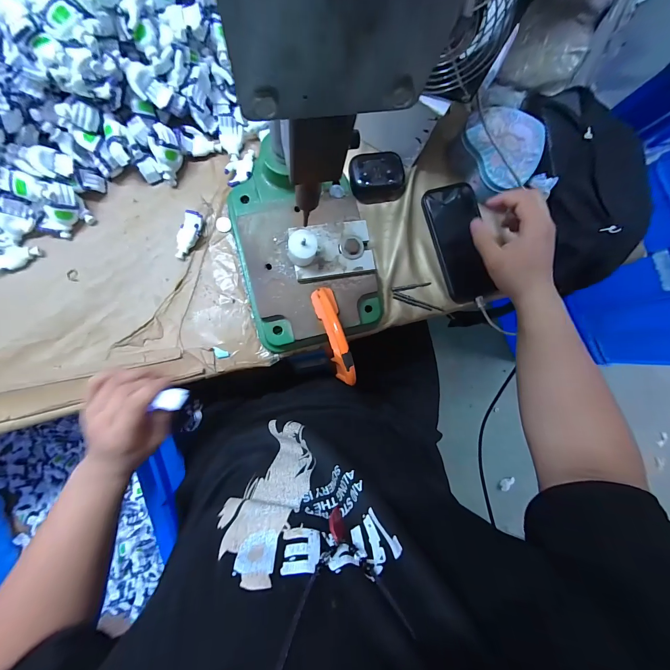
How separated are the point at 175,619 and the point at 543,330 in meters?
0.420

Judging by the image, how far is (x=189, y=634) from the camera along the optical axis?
0.617ft

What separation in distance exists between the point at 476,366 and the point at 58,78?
1273 millimetres

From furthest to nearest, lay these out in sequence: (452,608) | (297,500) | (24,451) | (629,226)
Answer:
(24,451), (629,226), (297,500), (452,608)

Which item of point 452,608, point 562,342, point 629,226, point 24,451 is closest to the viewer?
point 452,608

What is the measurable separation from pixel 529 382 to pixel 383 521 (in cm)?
25.8

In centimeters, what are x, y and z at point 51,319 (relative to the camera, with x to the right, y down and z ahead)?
(-33.3, -1.8, 34.9)

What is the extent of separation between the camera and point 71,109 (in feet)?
1.049

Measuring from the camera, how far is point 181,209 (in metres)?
0.379

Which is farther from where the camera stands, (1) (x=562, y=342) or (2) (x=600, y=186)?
(2) (x=600, y=186)

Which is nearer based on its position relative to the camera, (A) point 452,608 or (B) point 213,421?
(A) point 452,608

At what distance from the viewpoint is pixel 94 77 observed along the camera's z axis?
0.303m

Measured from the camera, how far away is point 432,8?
3.65 inches

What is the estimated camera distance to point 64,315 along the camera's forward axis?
0.351 metres

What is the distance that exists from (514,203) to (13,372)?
0.604 m

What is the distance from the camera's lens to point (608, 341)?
33.19 inches

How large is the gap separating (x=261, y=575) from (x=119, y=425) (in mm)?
193

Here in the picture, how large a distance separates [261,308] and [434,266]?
0.250 meters

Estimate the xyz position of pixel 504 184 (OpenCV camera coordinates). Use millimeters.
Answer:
(226, -201, 396)

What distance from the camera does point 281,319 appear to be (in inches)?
14.04

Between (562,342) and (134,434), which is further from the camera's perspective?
(562,342)

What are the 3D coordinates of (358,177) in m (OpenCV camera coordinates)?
(0.031, -0.210, 0.397)

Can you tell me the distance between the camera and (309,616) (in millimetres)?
187
